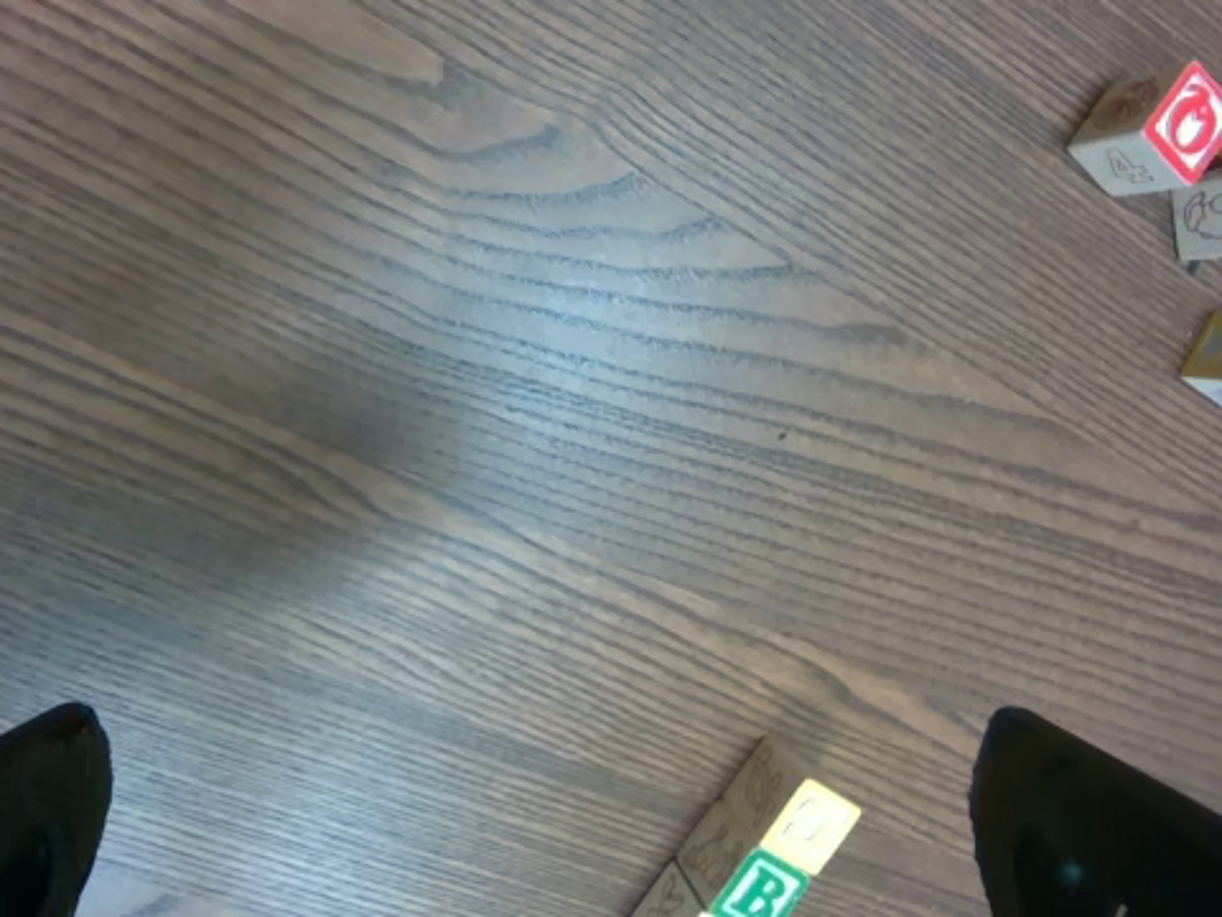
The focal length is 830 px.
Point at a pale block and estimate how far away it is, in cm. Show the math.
Pixel: (810, 829)
Endpoints: (787, 863), (833, 793)
Span in pixels = sqrt((833 - 787)^2 + (863 - 793)^2) = 84 px
Actual span: about 3.0 cm
Depth = focal length * actual span / span in pixels = 830 * 3.0 / 84 = 29.6 cm
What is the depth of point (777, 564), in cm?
30.5
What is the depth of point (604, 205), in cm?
26.6
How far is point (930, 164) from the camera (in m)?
0.289
